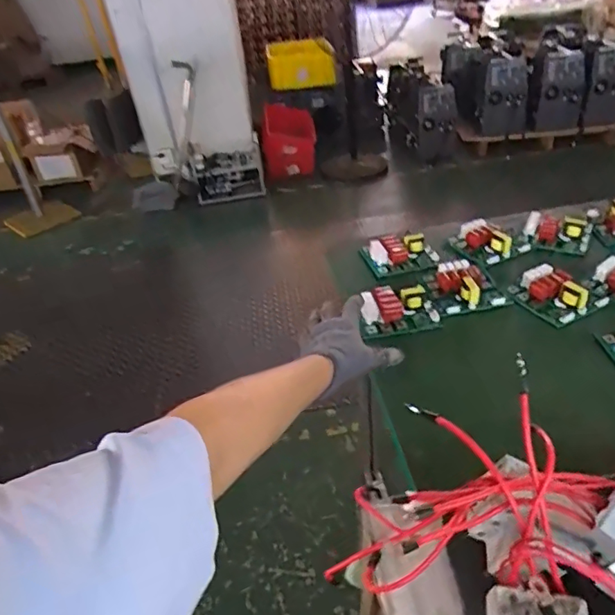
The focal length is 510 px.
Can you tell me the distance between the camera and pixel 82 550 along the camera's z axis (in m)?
0.237

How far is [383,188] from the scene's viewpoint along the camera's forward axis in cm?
278.0

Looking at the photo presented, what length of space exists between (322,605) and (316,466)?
0.360 metres

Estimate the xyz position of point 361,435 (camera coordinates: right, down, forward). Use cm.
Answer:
(15.3, 36.6, 146.0)

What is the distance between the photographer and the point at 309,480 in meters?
1.386

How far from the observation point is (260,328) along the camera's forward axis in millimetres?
2103

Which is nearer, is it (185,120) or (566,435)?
(566,435)

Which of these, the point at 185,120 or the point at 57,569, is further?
the point at 185,120

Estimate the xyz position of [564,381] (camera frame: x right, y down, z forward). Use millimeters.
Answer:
(377, 109, 753)

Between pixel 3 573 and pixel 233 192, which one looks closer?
pixel 3 573

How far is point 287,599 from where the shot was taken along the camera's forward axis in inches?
44.49

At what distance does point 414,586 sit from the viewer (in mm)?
400

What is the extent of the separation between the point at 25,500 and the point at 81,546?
0.034 meters

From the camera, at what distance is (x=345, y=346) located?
1.919 feet

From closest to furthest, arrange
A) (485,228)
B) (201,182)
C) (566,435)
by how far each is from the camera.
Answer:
(566,435), (485,228), (201,182)

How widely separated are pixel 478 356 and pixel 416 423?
304 millimetres

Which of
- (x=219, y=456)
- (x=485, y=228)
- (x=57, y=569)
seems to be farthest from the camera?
(x=485, y=228)

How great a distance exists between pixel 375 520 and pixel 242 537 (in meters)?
0.947

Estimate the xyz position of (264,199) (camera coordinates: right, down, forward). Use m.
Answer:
(-0.225, -0.572, 2.706)

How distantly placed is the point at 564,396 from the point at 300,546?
754 mm

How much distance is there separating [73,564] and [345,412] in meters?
1.351

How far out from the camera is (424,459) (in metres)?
0.582

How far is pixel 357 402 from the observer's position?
1574 millimetres
